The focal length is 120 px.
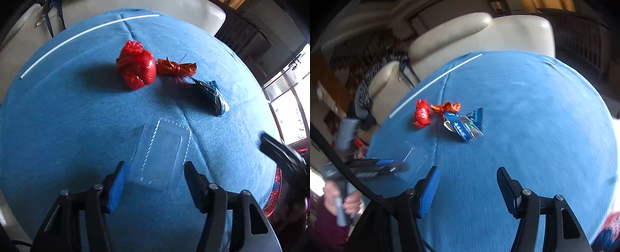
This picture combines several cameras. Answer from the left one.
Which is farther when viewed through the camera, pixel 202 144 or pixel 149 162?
pixel 202 144

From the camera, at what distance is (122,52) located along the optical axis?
148 millimetres

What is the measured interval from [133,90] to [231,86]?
24.4cm

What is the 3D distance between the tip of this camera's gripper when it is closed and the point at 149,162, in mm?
19

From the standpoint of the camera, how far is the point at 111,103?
16.2 centimetres

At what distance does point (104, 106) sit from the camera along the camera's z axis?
0.518ft

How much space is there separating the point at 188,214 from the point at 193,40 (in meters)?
0.445

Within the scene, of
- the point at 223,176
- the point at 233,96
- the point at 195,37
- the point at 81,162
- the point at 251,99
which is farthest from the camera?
the point at 195,37

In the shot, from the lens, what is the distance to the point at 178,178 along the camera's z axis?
0.490 feet

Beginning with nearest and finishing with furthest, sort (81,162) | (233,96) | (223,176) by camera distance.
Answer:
(81,162) → (223,176) → (233,96)

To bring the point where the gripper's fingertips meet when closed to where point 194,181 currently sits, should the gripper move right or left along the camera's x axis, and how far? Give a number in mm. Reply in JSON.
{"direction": "right", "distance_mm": 33}

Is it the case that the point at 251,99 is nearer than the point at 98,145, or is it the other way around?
the point at 98,145

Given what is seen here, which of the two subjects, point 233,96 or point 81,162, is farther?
point 233,96

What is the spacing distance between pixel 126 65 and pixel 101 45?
141mm

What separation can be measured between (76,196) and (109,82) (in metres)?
0.169

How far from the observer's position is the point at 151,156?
0.496 feet

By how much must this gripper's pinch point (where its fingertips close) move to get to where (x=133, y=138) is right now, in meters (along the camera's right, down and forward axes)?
(-0.028, -0.028, 0.023)

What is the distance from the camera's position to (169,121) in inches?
6.75

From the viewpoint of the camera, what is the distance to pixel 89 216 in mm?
46

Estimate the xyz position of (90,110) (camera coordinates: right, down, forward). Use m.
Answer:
(-0.093, -0.032, 0.151)

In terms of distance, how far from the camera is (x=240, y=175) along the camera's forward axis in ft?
0.561

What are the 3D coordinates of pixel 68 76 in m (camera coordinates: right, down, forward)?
(-0.160, -0.104, 0.160)

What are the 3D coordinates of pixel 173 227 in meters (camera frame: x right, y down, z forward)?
(0.026, 0.131, 0.126)

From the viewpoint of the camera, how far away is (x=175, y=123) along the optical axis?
0.172 metres

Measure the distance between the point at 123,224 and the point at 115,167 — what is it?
7.9 cm

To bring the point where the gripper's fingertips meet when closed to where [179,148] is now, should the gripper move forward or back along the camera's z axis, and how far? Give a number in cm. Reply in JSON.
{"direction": "forward", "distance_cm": 3.2}

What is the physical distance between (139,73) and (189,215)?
0.214 m
